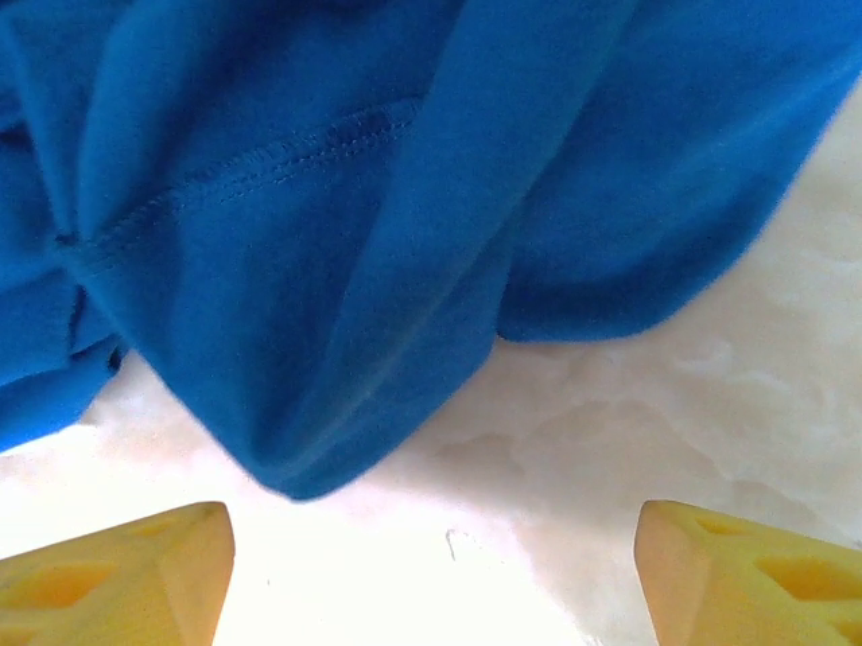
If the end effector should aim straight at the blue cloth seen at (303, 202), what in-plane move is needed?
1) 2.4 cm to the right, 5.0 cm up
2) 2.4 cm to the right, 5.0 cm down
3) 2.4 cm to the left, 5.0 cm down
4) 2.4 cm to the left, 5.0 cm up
4)
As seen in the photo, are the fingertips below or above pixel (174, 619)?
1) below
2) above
2)
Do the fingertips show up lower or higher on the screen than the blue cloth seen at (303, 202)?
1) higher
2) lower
2)
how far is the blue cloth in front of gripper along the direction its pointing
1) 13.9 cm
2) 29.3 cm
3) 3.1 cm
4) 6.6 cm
3)
